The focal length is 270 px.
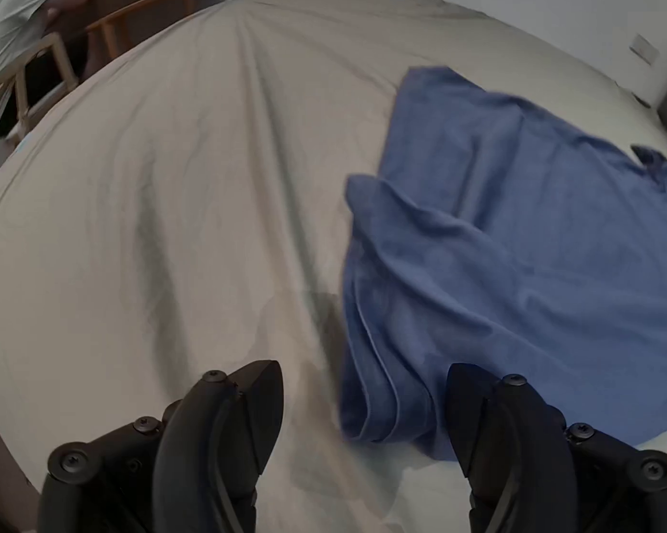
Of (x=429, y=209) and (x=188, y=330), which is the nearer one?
(x=188, y=330)

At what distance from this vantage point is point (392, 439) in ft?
0.372

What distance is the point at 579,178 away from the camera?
0.666 ft

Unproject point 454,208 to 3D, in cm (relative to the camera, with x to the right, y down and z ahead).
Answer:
(8.4, -4.0, 17.5)

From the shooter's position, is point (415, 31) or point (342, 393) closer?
point (342, 393)

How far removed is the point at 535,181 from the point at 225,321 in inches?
10.61

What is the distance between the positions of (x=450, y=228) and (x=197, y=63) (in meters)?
0.412

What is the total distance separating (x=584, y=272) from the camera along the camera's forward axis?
15.3 centimetres

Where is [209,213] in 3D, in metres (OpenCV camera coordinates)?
(-0.085, -0.035, 0.172)

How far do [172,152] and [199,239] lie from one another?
0.350 ft

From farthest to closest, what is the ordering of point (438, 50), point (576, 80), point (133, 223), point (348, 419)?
point (576, 80) → point (438, 50) → point (133, 223) → point (348, 419)

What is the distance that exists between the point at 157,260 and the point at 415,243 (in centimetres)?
16.4

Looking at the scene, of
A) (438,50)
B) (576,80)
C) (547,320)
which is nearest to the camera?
(547,320)

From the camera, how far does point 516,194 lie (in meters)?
0.185

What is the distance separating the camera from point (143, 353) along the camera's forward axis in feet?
0.422

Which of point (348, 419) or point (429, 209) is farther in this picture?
point (429, 209)

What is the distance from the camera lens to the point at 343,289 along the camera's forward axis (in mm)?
147

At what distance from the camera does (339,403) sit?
122 mm

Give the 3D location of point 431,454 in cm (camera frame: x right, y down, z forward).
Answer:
(4.5, 9.6, 11.1)

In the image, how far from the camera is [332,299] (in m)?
0.147

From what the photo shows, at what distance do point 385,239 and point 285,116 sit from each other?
0.157 metres

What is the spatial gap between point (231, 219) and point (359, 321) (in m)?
0.104

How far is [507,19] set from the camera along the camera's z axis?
24.52 inches
